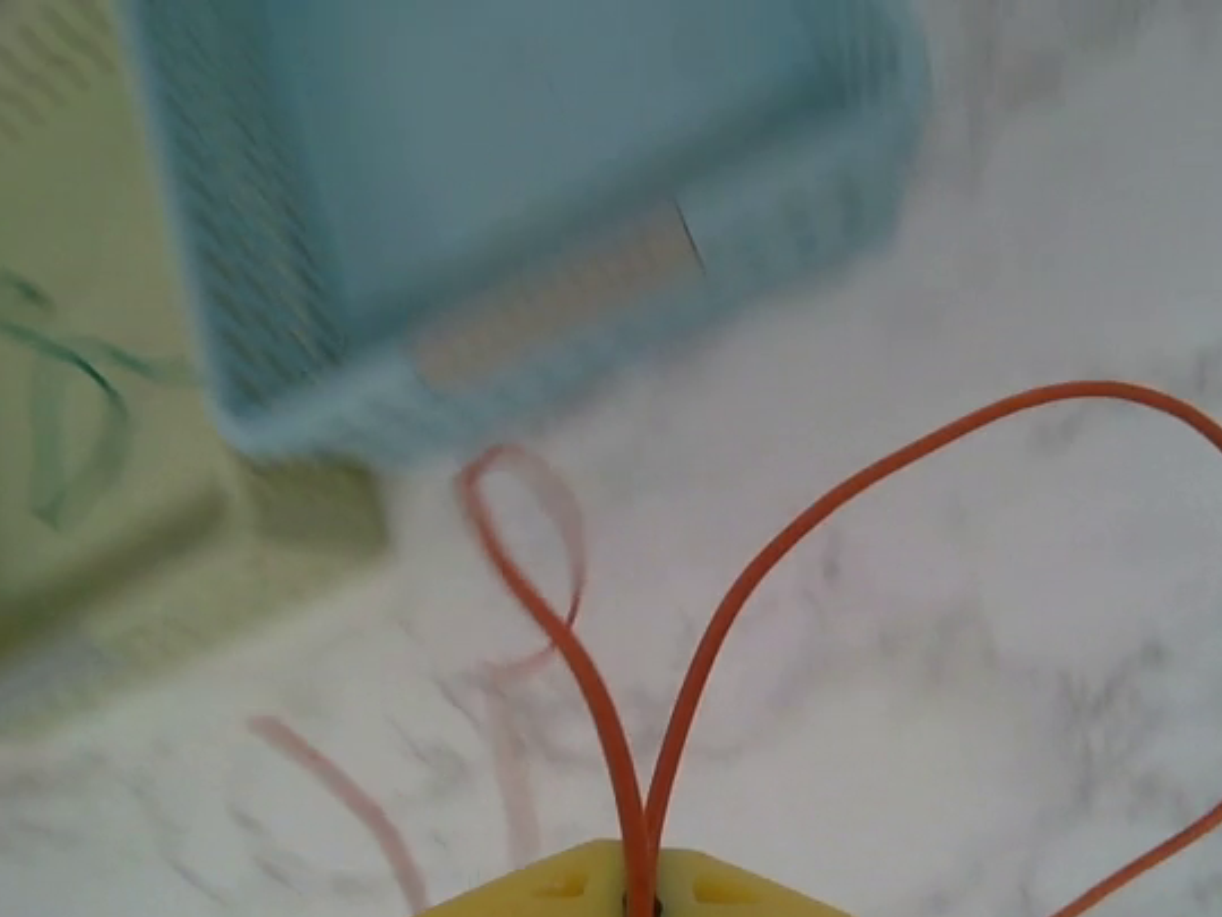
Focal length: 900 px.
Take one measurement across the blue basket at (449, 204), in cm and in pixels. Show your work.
Physical size ≈ 21.5 cm
Edge pixels: (175, 233), (888, 233)
Apparent size = 888 − 175 = 713 px
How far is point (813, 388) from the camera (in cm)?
28.3
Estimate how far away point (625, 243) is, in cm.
21.6
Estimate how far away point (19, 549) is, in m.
0.390
